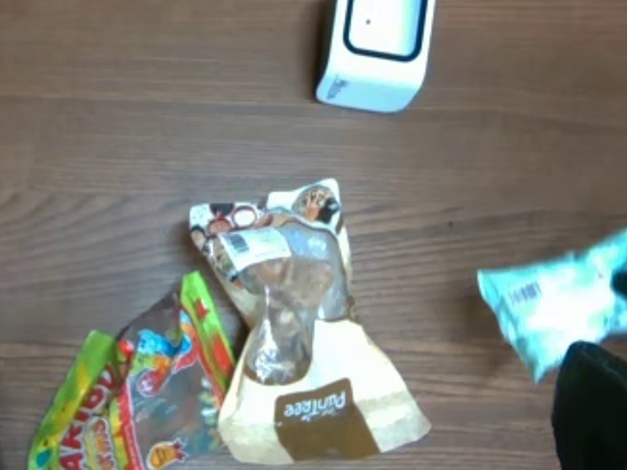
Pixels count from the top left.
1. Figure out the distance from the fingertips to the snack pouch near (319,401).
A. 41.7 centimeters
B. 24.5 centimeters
A.
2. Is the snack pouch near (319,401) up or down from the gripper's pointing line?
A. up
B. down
B.
